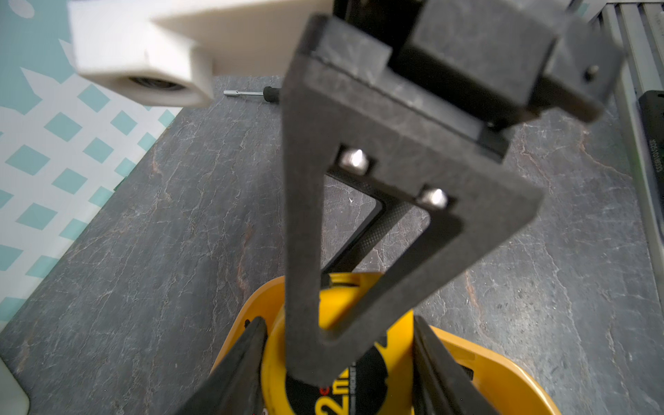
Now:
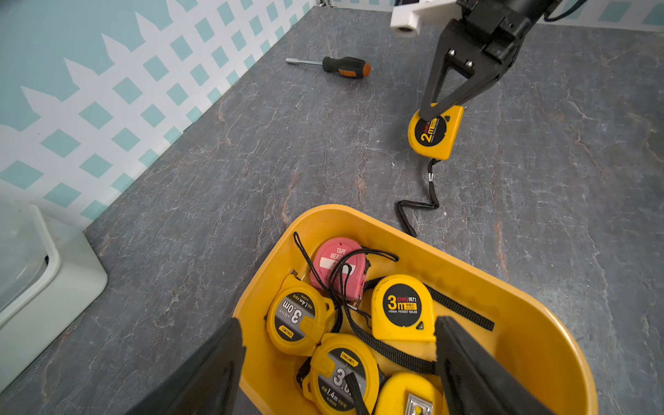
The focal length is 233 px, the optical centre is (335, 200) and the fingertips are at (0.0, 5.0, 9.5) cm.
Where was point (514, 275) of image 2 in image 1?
[485, 309]
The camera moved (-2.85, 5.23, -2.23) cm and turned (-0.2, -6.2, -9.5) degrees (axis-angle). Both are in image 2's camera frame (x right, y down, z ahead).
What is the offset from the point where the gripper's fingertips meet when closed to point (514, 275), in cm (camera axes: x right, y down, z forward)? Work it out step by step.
In image 1: (485, 309)
Lens distortion: small
Without the rotation = (485, 309) rotated by (0.2, 6.2, 9.5) degrees = (501, 343)
Shift in y = 343 − 275 = 68 px
Pixels from centre = 343 − 200 = 143 px
Depth = (focal length × move down − pixels from centre × move ahead) / shift = (233 × 5.23 − 143 × (-2.23)) / 68 = (1218.59 − (-318.89)) / 68 = 1537.48 / 68 = 22.6 cm
Right of the camera ≈ 17.4 cm
Down from the camera ≈ 6.9 cm
From the fingertips = (right, down, depth) − fingertips = (17.4, 6.9, 22.6) − (0.0, 5.0, 9.5) = (17.4, 1.9, 13.1) cm
Between the fingers? no
